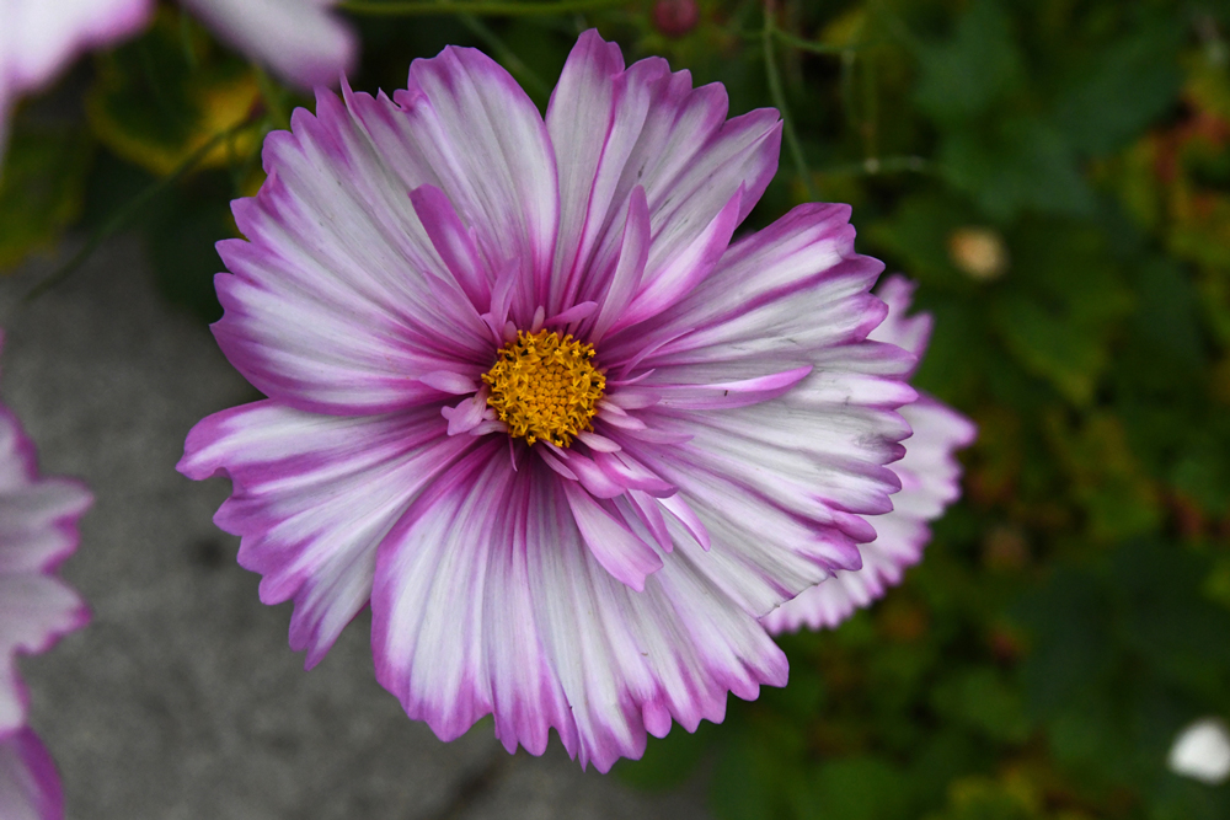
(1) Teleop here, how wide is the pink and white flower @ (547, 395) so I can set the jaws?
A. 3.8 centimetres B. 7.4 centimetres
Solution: B. 7.4 centimetres
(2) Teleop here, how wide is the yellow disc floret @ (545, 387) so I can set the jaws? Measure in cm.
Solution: 1.2 centimetres
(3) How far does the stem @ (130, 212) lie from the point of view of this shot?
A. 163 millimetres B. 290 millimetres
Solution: A. 163 millimetres
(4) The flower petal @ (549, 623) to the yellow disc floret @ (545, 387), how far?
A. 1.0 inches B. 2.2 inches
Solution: A. 1.0 inches
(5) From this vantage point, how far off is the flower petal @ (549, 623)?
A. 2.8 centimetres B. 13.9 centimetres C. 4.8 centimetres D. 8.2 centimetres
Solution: B. 13.9 centimetres
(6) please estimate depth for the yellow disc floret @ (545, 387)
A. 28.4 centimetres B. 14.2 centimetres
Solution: B. 14.2 centimetres
